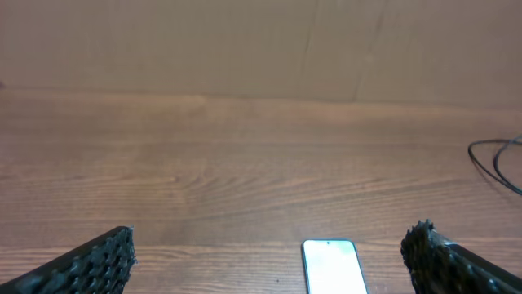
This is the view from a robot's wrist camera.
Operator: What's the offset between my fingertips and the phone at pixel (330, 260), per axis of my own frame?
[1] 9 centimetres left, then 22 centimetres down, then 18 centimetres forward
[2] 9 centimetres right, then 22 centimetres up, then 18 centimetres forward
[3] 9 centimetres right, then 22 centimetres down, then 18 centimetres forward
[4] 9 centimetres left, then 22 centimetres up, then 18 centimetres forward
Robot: 3
